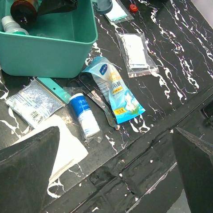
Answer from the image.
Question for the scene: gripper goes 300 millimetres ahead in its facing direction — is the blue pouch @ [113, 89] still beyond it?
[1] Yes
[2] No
2
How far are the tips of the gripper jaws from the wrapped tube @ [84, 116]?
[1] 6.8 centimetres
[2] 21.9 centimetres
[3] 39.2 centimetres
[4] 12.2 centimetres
2
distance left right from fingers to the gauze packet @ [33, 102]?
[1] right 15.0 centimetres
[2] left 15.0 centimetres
2
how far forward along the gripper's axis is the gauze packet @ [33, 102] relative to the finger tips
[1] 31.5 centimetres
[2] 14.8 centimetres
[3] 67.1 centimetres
2
